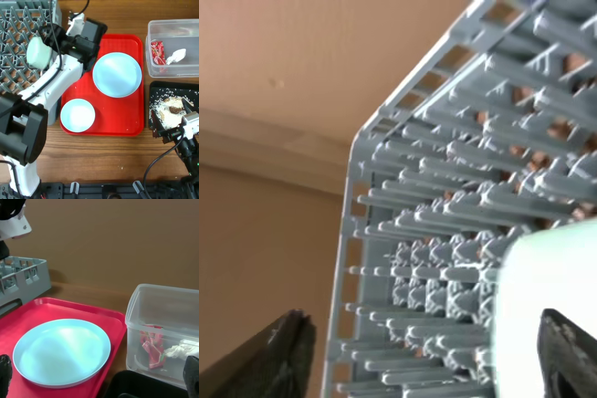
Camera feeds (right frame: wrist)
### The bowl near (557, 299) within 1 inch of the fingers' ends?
Nope.

